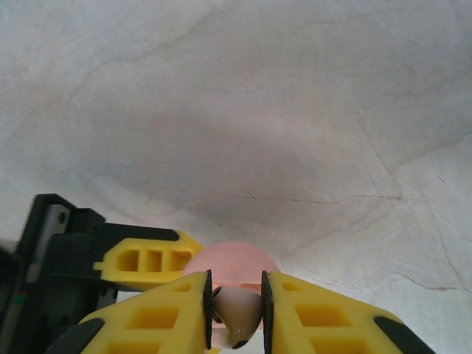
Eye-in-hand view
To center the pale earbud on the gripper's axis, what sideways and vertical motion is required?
0.0 centimetres to the left / 0.3 centimetres down

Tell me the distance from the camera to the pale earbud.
9.0 centimetres

